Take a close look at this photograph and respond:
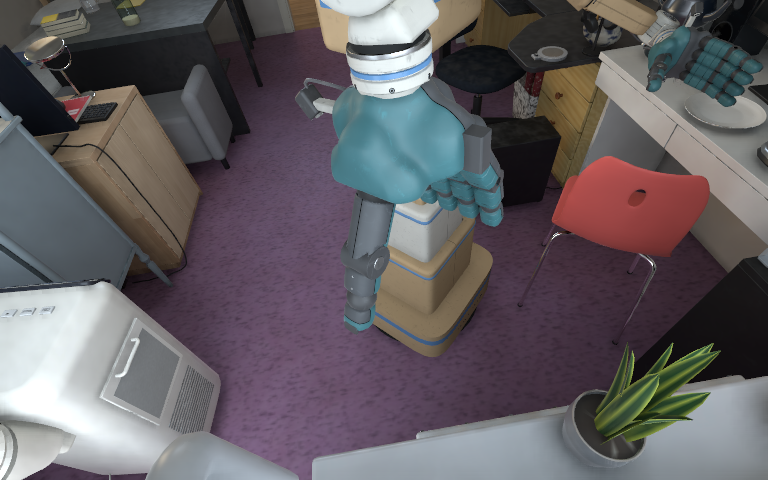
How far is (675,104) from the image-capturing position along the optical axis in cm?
118.0

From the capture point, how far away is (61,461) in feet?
3.737

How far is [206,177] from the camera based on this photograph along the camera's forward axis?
97.59 inches

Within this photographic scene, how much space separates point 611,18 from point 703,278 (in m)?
1.269

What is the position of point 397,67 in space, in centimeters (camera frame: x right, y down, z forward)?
(0.9, -11.1, 24.1)

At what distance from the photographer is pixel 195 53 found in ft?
7.602

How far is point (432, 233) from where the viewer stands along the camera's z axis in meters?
1.179

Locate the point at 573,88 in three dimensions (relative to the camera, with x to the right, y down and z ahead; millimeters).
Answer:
(905, -724, 1783)

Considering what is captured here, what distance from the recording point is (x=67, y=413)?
85.6 cm

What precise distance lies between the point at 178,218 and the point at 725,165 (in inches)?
89.93

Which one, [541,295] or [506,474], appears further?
[541,295]

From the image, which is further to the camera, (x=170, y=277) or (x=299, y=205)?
(x=299, y=205)

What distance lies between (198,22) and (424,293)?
2.112m

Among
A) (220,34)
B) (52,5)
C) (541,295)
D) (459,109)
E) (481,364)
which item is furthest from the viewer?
(220,34)

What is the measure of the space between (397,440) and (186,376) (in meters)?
0.774

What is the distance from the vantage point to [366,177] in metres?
0.274

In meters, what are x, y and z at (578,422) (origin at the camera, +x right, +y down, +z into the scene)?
(0.218, 0.205, 0.419)

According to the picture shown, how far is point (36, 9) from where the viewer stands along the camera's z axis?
3.405m

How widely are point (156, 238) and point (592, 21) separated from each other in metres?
2.094

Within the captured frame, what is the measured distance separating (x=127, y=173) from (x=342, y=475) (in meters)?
1.721

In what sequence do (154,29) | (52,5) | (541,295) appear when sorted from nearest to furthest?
(541,295) → (154,29) → (52,5)

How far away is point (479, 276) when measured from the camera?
5.028 ft

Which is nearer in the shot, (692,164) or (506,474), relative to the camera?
(506,474)
